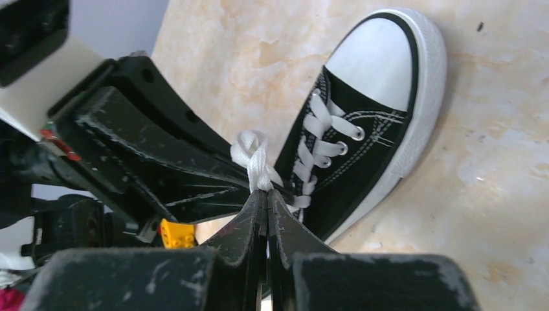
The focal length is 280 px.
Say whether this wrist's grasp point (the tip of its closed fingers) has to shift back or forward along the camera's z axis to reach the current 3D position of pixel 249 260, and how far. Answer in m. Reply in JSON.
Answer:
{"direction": "back", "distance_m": 0.085}

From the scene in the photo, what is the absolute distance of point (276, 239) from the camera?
84 millimetres

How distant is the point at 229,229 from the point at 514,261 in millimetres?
153

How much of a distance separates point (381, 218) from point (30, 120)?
0.682ft

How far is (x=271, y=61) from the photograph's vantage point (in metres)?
0.293

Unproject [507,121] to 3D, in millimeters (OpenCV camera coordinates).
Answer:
(128, -20, 152)

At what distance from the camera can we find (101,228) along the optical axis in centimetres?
37.6

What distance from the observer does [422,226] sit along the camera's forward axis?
17.7 cm

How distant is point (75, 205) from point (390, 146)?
38.1 cm

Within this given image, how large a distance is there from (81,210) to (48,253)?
0.058 meters

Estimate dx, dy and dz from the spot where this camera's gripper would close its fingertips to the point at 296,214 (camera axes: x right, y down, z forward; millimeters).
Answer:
(19, 19, 45)

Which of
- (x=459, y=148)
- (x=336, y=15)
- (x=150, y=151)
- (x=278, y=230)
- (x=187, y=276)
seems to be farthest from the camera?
(x=336, y=15)

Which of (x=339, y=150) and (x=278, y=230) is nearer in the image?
(x=278, y=230)

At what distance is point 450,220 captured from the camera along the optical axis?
167mm

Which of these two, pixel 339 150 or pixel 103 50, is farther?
pixel 103 50

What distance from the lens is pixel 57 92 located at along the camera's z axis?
133mm

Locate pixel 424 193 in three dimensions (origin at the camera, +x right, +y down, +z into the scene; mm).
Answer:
(96, 23, 179)

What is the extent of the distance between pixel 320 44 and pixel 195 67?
22.7 cm

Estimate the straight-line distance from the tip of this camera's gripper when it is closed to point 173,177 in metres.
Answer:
0.066

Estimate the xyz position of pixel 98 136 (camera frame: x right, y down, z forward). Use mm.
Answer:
(-85, -10, 134)

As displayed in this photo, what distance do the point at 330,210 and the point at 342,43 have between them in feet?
0.379

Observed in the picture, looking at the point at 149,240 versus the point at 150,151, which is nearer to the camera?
the point at 150,151

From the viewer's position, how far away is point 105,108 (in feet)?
0.418

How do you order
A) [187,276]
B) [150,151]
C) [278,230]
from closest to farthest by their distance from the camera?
[187,276], [278,230], [150,151]

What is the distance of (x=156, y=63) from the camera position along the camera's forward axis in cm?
51.6

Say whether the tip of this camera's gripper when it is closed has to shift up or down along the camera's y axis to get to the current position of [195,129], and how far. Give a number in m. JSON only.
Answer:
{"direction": "up", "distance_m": 0.037}

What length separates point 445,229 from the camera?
16.8cm
